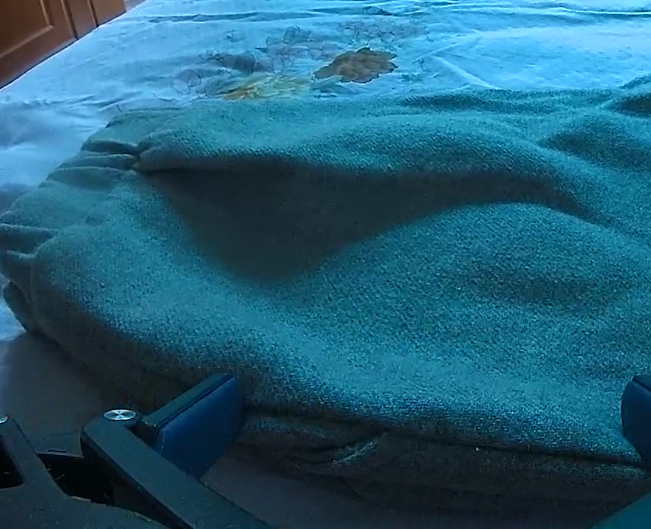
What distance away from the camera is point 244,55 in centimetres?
47.3

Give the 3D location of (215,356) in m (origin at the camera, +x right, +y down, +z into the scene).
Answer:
(-0.032, 0.026, 0.163)

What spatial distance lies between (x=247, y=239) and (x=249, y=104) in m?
0.104

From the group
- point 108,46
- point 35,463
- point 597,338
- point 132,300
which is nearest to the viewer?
point 35,463

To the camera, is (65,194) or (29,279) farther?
(65,194)

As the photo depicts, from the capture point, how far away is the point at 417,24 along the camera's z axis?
47.2 centimetres

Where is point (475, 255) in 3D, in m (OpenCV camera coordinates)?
(0.054, -0.003, 0.204)

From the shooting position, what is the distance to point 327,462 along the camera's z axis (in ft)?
0.499

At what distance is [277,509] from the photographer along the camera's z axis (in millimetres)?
153

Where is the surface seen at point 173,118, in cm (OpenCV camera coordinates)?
(-7.8, -7.2, 28.1)

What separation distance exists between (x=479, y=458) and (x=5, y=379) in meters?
0.189

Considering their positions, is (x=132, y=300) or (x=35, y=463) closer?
(x=35, y=463)

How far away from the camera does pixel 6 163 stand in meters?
0.378

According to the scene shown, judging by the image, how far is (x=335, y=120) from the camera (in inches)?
11.01

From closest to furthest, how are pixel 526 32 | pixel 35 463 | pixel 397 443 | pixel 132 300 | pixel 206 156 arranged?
pixel 35 463
pixel 397 443
pixel 132 300
pixel 206 156
pixel 526 32

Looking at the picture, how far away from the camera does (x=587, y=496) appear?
0.133 m

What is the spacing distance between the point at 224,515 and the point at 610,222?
0.625 feet

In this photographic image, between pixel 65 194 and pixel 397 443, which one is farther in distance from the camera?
pixel 65 194

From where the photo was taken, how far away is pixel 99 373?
0.190m

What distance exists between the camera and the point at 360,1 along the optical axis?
1.804ft

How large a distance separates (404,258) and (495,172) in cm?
5.5

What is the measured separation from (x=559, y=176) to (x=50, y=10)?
2.288 meters
